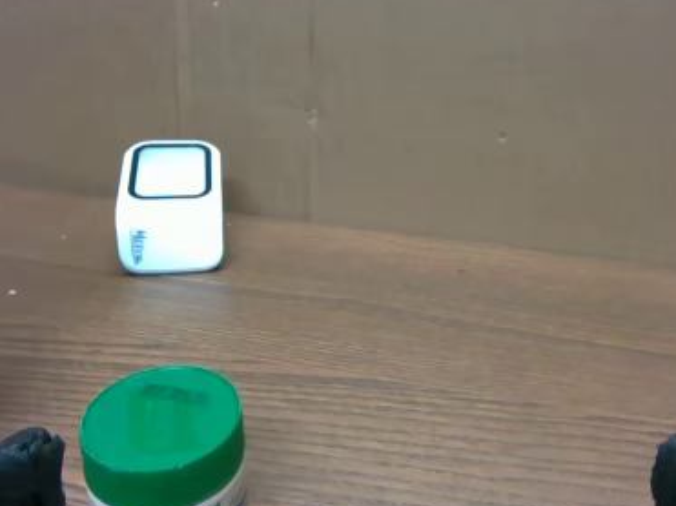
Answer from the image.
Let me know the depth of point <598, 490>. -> 12.9in
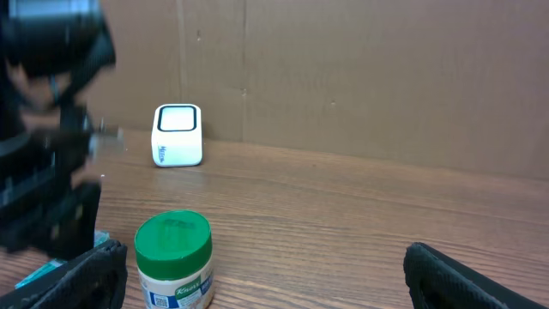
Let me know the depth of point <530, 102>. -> 20.4in
